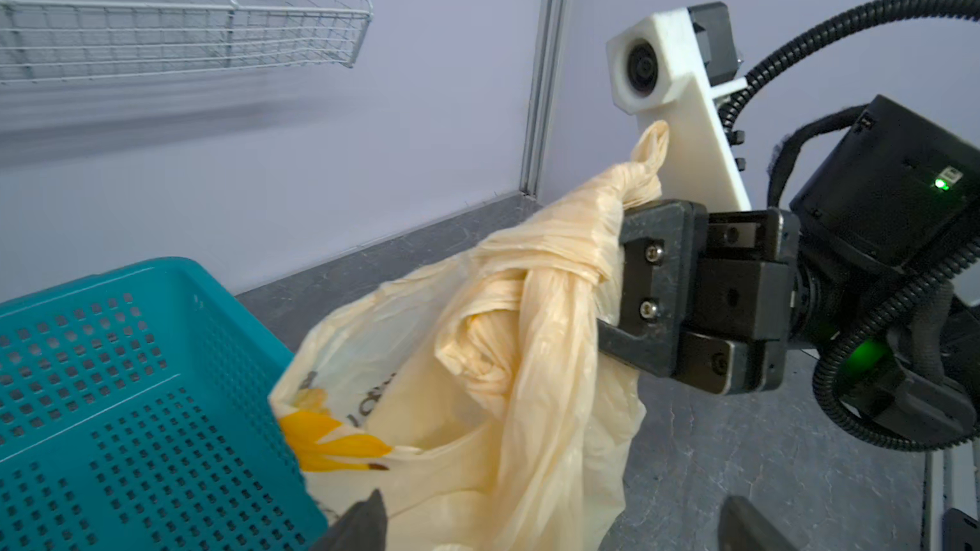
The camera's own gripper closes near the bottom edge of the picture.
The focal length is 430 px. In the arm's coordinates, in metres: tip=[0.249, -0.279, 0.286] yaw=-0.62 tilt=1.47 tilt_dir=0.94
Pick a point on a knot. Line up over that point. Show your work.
Knot: pixel (551, 265)
Spot straight below the gripper: below the image
Offset right in the image ≈ 0.001 m
Offset up in the image ≈ 0.062 m
Image right, in the arm's axes = (cos(yaw), sin(yaw)) = (cos(-0.62), sin(-0.62)) = (0.814, -0.581)
Image up, in the arm's axes = (-sin(yaw), cos(yaw)) = (0.581, 0.814)
Move = offset right * image right + offset up * image up = 0.001 * (0.814, -0.581) + 0.062 * (0.581, 0.814) = (0.037, 0.050) m
New position = tip + move = (0.249, -0.279) + (0.037, 0.050) = (0.286, -0.229) m
Distance to move = sqrt(0.037^2 + 0.050^2) = 0.062 m
Lined up already (within 0.02 m)? 0.062 >= 0.02, so no
